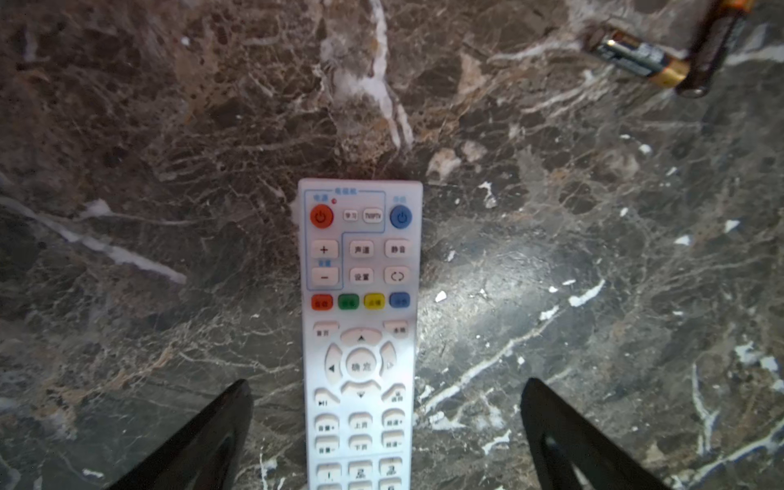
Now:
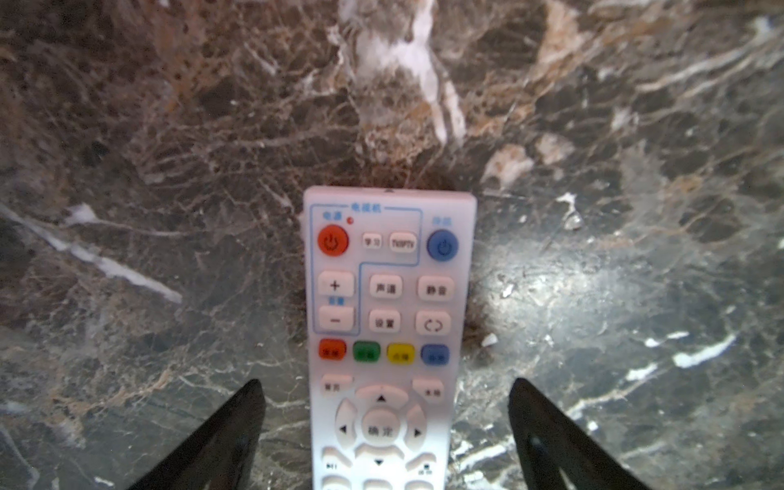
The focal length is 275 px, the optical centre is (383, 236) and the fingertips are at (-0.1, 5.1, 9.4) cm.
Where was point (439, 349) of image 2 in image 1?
[403, 295]
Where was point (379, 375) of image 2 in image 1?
[359, 319]
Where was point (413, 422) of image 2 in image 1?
[386, 356]
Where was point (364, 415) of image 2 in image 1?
[348, 354]
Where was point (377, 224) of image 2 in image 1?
[353, 203]
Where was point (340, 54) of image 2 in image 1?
[322, 83]
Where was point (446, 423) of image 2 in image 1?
[411, 358]
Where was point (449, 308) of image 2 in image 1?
[408, 262]
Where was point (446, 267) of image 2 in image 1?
[404, 232]
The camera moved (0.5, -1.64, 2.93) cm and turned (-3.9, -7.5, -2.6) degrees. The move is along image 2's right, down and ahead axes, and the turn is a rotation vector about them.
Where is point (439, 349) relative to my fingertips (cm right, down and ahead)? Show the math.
In image 1: (403, 295)
Lens distortion: small
With the camera's turn undone = (403, 295) rotated by (3.9, 7.5, 2.6) degrees = (437, 278)
Shift in y = 278 - 349 = -71 px
Pixels from centre = 278 - 236 = 42 px
Depth = (focal length * move down - pixels from centre * move ahead) / shift = (275 * (-1.64) - 42 * 2.93) / (-71) = (-451 - 123.06) / (-71) = -574.06 / (-71) = 8.1 cm
Right of the camera: about 1.7 cm
Down from the camera: about 3.1 cm
Offset = (right, down, depth) - fingertips = (1.7, 3.1, 8.1) - (-0.1, 5.1, 9.4) = (1.8, -2.0, -1.3) cm
Would closing now pinch that exact spot? no
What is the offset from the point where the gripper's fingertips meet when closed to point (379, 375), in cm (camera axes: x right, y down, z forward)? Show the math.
In image 1: (359, 319)
Lens distortion: small
With the camera's turn undone = (359, 319) rotated by (3.9, 7.5, 2.6) degrees = (392, 298)
Shift in y = 298 - 375 = -77 px
Pixels from centre = 298 - 236 = 62 px
Depth = (focal length * move down - pixels from centre * move ahead) / shift = (275 * (-1.64) - 62 * 2.93) / (-77) = (-451 - 181.66) / (-77) = -632.66 / (-77) = 8.2 cm
Right of the camera: about -0.1 cm
Down from the camera: about 3.9 cm
Offset = (right, down, depth) - fingertips = (-0.1, 3.9, 8.2) - (-0.1, 5.1, 9.4) = (0.0, -1.2, -1.2) cm
Would closing now pinch that exact spot? maybe
